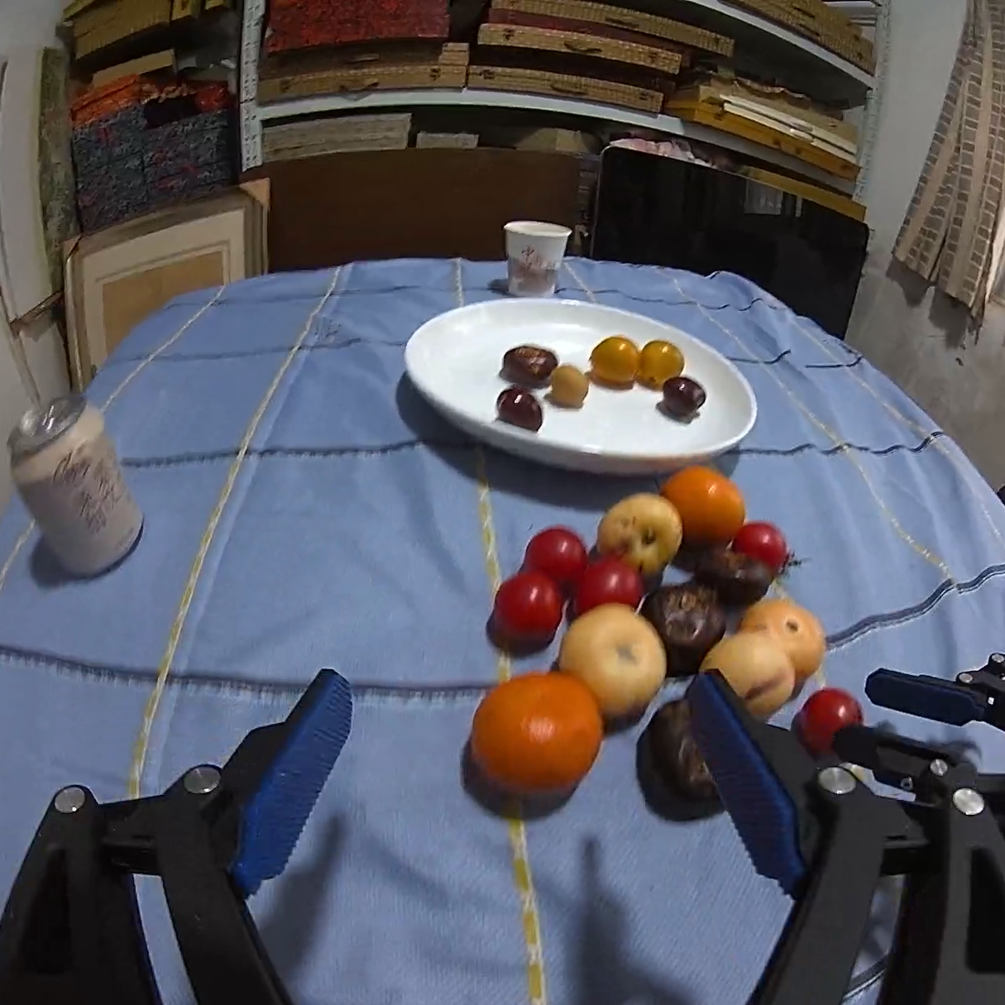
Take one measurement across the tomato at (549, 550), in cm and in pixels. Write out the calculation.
Physical size ≈ 2.8 cm
Edge pixels: (530, 542), (586, 567)
Size in the image = √((586 − 530)² + (567 − 542)²) = 61 px
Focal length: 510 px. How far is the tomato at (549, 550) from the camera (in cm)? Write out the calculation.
Distance from the camera = focal length × physical size / size in the image = 510 × 2.8 / 61 = 23.4 cm
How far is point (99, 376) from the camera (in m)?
0.350
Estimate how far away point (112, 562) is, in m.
0.219
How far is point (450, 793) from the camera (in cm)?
17.2
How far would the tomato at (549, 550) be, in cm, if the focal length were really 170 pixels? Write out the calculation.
Distance from the camera = focal length × physical size / size in the image = 170 × 2.8 / 61 = 7.8 cm
